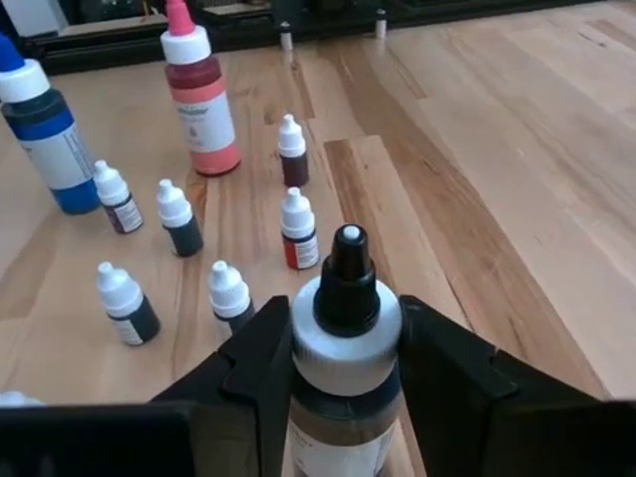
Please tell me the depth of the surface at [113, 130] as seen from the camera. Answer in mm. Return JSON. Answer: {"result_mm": 371}
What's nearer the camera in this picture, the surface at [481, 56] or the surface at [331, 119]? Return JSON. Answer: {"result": "surface at [331, 119]"}
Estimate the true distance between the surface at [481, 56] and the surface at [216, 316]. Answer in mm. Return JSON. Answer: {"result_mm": 380}
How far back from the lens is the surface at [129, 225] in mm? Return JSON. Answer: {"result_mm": 267}
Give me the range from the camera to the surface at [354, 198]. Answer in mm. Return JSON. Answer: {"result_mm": 282}
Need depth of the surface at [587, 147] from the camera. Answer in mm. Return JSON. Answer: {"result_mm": 306}
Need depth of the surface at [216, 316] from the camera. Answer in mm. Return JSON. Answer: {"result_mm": 193}
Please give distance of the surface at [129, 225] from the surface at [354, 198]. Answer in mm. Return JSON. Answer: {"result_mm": 145}
